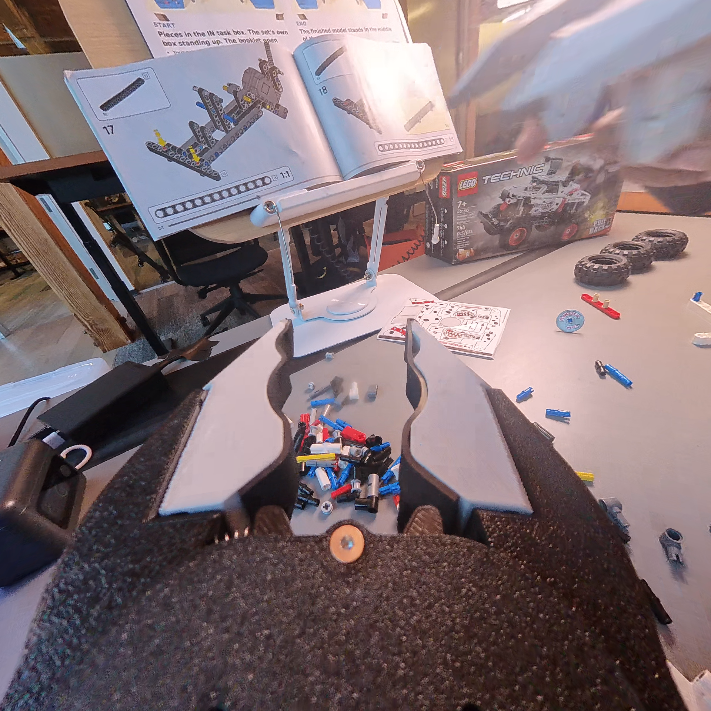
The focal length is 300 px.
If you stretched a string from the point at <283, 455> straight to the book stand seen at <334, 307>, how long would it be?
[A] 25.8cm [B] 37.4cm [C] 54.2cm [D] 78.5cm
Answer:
[B] 37.4cm
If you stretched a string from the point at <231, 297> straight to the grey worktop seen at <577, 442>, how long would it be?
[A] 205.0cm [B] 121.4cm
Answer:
[A] 205.0cm
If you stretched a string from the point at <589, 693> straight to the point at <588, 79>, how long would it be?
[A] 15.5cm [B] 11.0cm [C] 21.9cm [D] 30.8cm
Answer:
[A] 15.5cm
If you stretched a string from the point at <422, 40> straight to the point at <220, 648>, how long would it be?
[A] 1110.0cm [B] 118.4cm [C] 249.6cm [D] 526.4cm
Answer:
[D] 526.4cm
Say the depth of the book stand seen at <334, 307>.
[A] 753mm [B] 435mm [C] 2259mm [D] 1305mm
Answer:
[B] 435mm
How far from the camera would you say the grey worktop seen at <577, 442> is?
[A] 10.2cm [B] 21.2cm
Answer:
[B] 21.2cm
